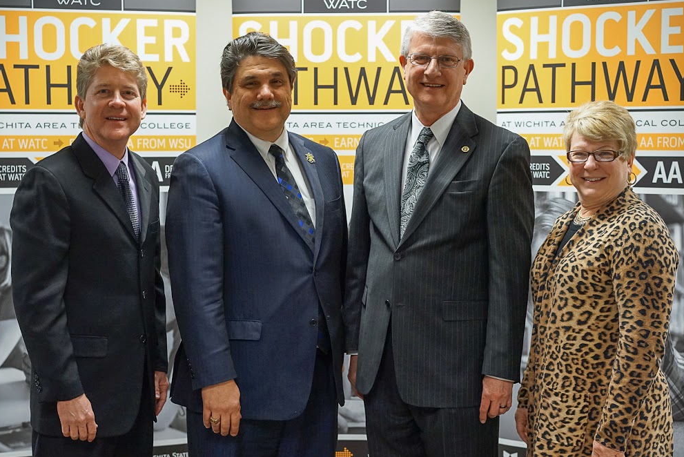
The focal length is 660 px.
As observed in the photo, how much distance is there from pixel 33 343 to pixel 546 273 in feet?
5.52

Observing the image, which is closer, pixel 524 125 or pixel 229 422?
pixel 229 422

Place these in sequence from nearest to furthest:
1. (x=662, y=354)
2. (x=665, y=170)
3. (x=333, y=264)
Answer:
(x=662, y=354), (x=333, y=264), (x=665, y=170)

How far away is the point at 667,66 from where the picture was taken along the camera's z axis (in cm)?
330

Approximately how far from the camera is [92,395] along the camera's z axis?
7.13 feet

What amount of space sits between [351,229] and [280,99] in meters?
0.55

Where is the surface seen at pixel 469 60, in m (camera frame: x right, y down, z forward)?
(0.46, -0.60, 2.37)

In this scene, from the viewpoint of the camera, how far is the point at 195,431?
7.44ft

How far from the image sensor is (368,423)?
2.41 m

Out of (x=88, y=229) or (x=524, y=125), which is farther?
(x=524, y=125)

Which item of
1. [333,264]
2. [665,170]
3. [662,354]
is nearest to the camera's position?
[662,354]

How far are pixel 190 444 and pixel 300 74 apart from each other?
2159mm

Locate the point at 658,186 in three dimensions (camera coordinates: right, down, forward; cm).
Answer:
(162, -22, 338)

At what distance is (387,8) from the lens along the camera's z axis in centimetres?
365

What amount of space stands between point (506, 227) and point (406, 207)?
1.13 feet

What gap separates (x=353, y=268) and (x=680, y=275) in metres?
1.97

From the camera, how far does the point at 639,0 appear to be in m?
3.31

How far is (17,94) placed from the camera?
348 cm

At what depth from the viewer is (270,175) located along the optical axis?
230 centimetres

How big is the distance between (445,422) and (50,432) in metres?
1.30

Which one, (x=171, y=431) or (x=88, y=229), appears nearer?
(x=88, y=229)

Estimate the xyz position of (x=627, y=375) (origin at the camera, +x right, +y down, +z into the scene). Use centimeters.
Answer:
(84, 43, 194)

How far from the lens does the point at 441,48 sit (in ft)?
7.45
